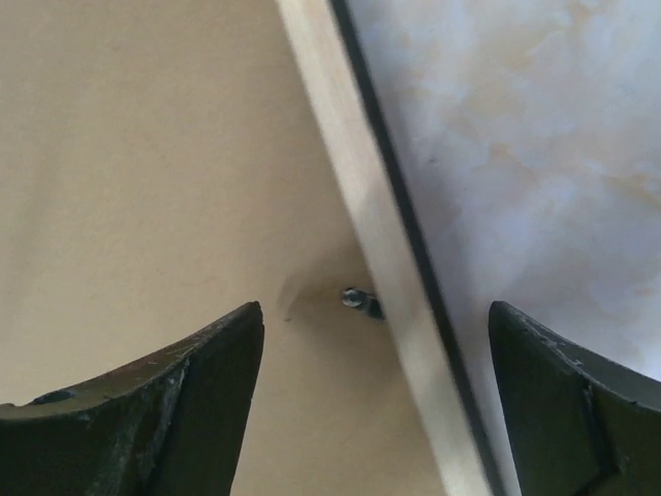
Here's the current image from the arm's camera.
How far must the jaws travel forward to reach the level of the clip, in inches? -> 0.3 inches
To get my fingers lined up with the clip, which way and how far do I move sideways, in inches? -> left 0.2 inches
